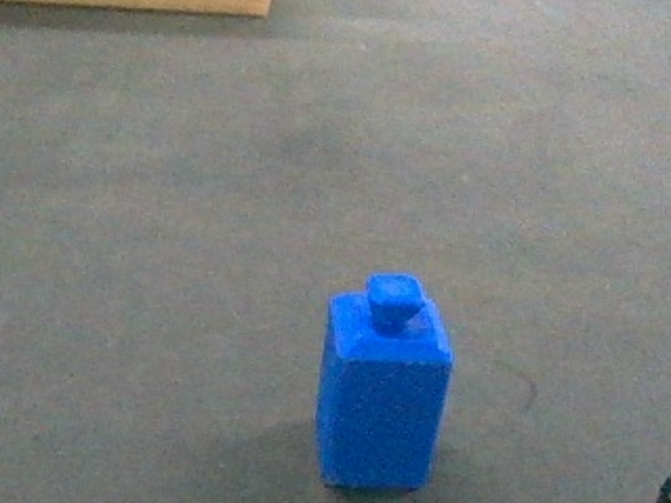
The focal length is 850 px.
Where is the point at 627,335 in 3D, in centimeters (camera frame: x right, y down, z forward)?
(16.4, 4.9, 50.5)

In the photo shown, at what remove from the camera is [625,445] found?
16.31 inches

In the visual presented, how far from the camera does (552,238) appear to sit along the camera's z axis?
616 mm

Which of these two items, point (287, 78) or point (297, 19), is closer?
point (287, 78)

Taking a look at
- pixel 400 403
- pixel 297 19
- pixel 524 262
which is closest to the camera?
pixel 400 403

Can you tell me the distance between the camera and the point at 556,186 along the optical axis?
0.707 metres

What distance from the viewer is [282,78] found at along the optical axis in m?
0.918

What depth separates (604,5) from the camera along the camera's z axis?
1.437m

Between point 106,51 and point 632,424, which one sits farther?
point 106,51

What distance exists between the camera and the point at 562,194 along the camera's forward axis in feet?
2.276

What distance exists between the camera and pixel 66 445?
1.211ft

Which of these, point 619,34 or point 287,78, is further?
point 619,34

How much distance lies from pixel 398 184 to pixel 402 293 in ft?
1.142

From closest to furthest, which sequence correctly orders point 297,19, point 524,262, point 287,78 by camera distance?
point 524,262
point 287,78
point 297,19

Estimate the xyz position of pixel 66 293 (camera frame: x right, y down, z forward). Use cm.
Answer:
(-15.8, 2.5, 48.5)

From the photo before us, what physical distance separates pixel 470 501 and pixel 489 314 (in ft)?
0.530

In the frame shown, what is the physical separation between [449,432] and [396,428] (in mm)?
64

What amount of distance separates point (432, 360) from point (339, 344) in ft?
0.119

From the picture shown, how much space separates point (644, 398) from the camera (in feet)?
1.472

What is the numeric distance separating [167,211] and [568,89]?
21.57 inches

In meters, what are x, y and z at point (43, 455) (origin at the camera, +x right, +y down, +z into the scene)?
(-0.130, 0.091, 0.362)

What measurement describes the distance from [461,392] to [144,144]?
1.277 ft

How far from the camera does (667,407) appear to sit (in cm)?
44.5
